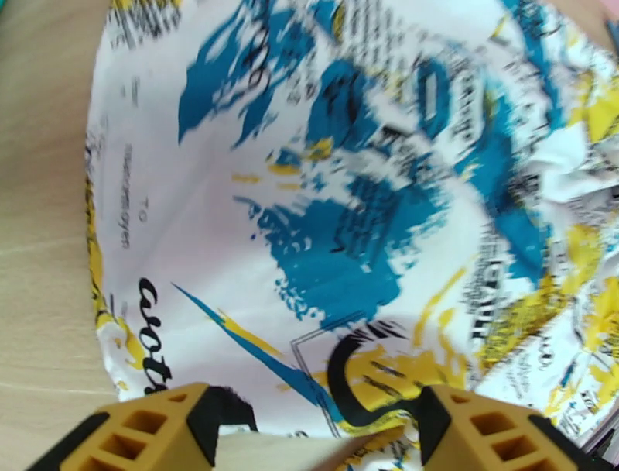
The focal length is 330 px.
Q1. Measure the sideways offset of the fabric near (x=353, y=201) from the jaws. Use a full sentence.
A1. I need to move sideways to line up with the fabric near (x=353, y=201), and the move is 1.8 cm right.

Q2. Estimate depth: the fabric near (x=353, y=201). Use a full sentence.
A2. The camera's distance to the fabric near (x=353, y=201) comes out to 16.1 cm.

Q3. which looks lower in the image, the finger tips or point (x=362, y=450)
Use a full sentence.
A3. Point (x=362, y=450) is lower in the image.

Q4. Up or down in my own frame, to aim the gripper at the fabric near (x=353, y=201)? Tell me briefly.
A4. Shift up.

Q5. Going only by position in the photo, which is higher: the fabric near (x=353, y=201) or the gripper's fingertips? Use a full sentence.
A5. The fabric near (x=353, y=201) is higher in the photo.

